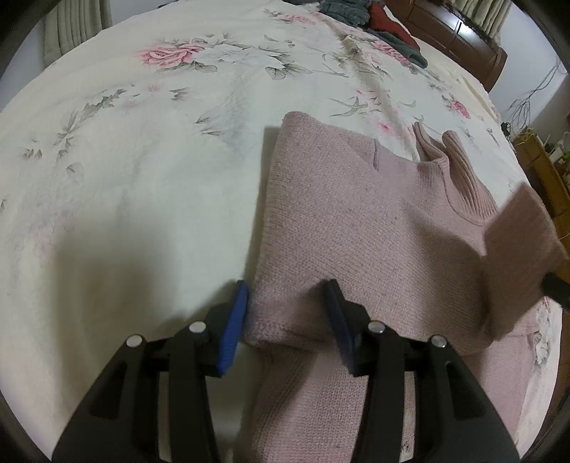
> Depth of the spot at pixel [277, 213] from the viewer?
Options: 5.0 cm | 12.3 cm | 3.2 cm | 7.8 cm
12.3 cm
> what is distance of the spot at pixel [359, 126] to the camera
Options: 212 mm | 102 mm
212 mm
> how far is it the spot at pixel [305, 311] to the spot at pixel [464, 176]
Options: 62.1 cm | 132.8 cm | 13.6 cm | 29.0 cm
29.0 cm
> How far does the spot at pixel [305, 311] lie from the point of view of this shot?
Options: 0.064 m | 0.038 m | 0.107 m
0.107 m
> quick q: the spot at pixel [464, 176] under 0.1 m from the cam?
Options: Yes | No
No
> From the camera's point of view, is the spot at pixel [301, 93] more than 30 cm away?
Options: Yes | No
No
